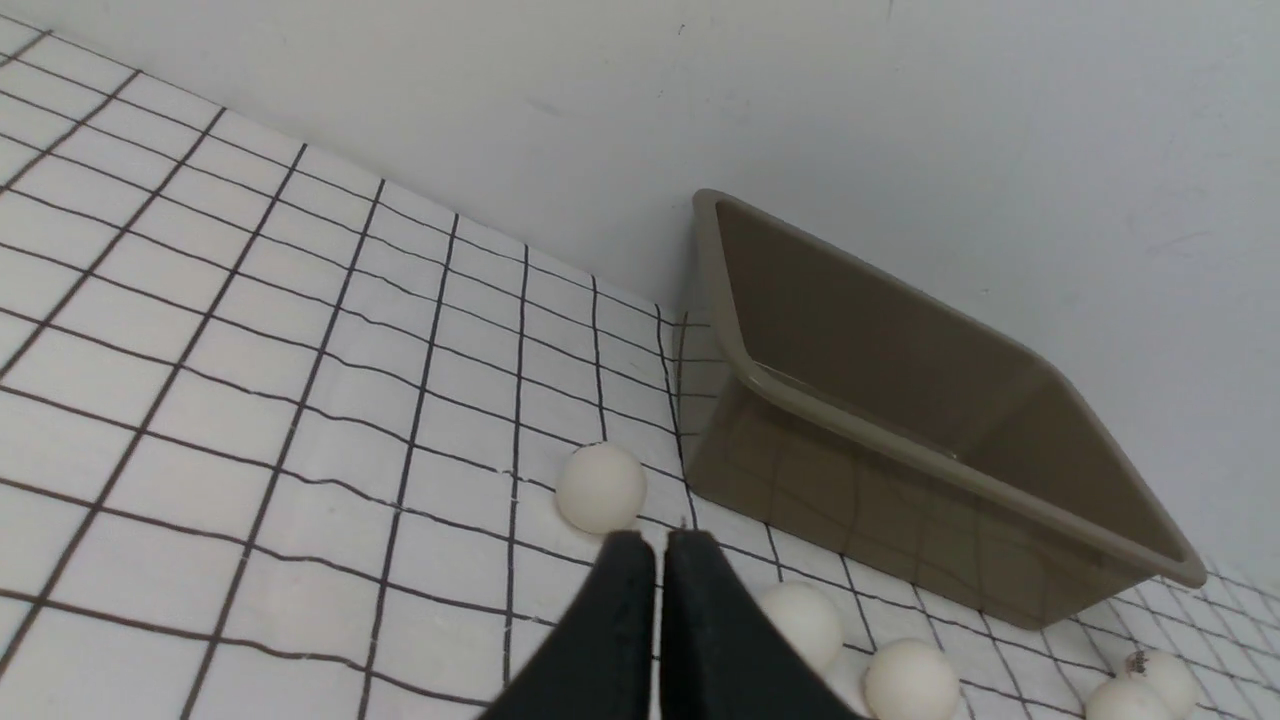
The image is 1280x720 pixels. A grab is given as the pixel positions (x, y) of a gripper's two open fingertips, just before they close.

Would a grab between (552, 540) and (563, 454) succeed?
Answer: Yes

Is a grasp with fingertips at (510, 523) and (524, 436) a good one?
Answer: No

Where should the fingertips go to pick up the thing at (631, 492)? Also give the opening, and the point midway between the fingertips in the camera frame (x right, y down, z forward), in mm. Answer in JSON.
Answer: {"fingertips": [[550, 463], [609, 555]], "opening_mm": 53, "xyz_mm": [-28, 59, 393]}

